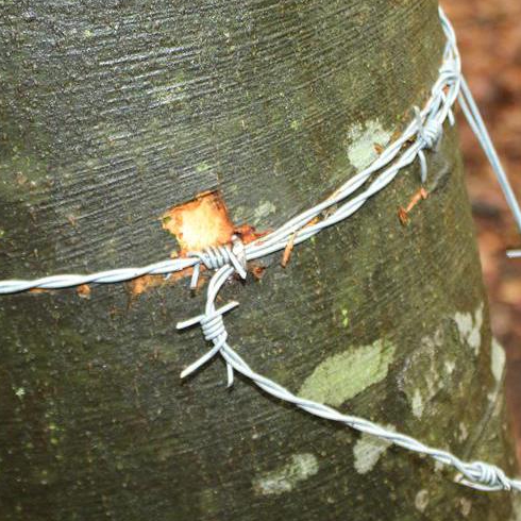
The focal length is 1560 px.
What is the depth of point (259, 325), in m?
0.492
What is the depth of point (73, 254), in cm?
47.6
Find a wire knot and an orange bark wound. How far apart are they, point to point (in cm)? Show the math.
Wire knot: pixel (209, 336), depth: about 48.3 cm
Orange bark wound: pixel (200, 222), depth: about 48.0 cm
Difference across the image: about 3.5 cm
Depth difference = 48.3 - 48.0 = 0.3 cm
Straight-line distance = sqrt(difference across the image^2 + depth difference^2) = sqrt(3.5^2 + 0.3^2) = 3.5 cm
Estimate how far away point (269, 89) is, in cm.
47.9
